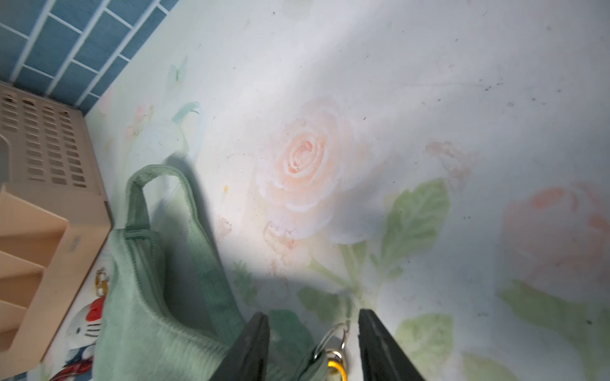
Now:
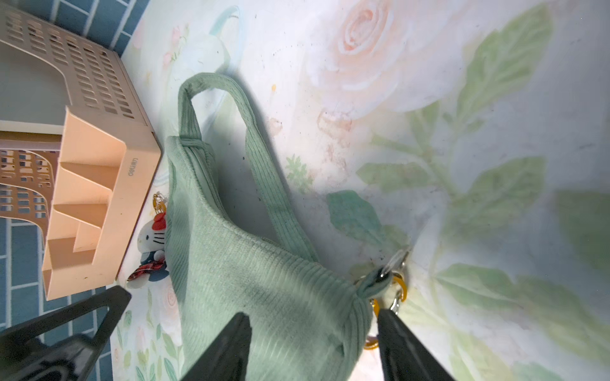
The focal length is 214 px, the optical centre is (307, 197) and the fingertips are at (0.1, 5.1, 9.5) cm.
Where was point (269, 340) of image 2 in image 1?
out of view
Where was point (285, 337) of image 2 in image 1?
out of view
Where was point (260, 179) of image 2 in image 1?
[204, 280]
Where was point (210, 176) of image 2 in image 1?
[152, 269]
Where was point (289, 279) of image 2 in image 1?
out of view
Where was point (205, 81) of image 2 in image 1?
[155, 171]
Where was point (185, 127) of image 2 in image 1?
[132, 218]
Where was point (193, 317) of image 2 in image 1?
out of view
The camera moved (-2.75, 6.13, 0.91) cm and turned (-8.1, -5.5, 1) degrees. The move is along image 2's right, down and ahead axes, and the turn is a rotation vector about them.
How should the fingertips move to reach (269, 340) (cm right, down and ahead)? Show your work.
Same point in image 1: out of view, so can't triangulate
Depth ≈ 14.0 cm
Right of the camera ≈ -2.5 cm
Down from the camera ≈ 8.7 cm
From the fingertips = (right, down, depth) - fingertips = (-2.5, 8.7, 14.0) - (0.1, 5.1, 9.5) = (-2.6, 3.6, 4.5) cm
Between the fingers? no
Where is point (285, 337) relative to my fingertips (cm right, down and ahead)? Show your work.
Same point in image 1: out of view, so can't triangulate
Depth ≈ 13.6 cm
Right of the camera ≈ -1.4 cm
Down from the camera ≈ 8.3 cm
From the fingertips = (right, down, depth) - fingertips = (-1.4, 8.3, 13.6) - (0.1, 5.1, 9.5) = (-1.5, 3.2, 4.1) cm
Between the fingers? no
